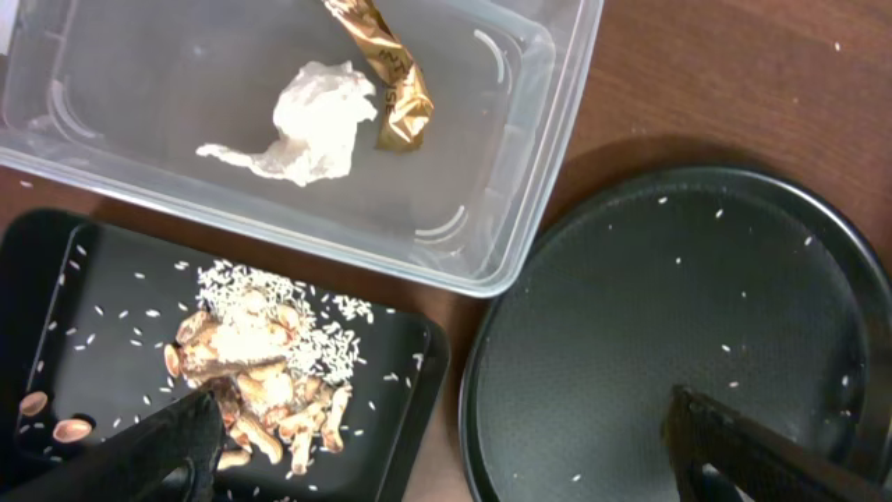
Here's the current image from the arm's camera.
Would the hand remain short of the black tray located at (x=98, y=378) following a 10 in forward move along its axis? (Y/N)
N.
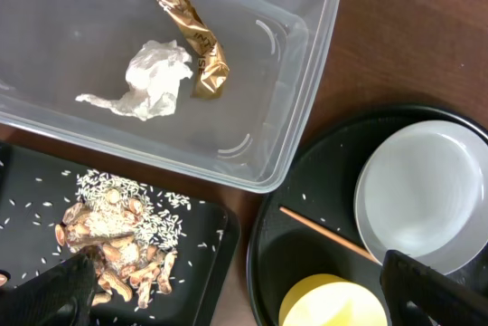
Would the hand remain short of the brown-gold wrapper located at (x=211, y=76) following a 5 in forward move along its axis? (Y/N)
Y.
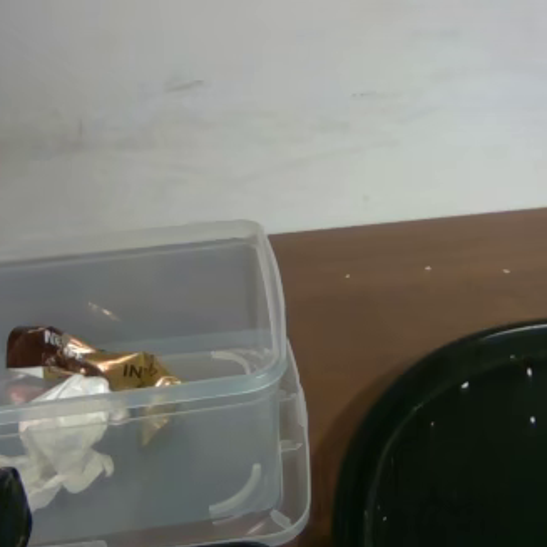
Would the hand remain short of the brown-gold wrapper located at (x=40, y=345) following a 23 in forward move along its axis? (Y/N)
N.
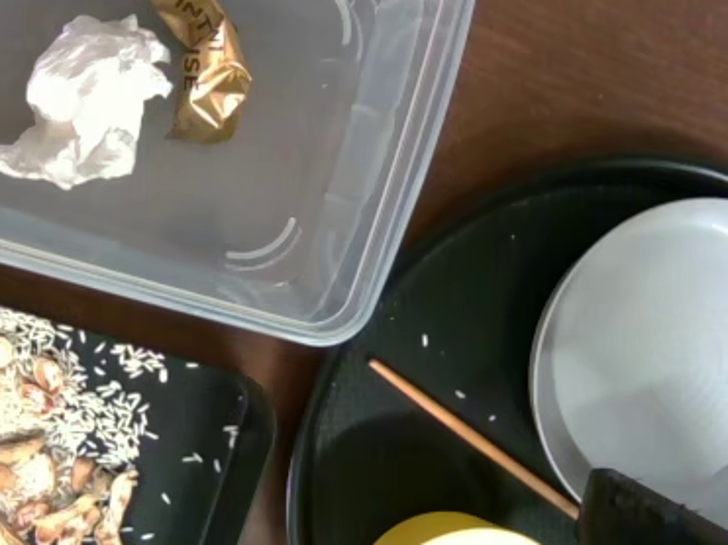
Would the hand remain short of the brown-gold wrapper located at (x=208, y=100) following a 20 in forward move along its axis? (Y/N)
N.
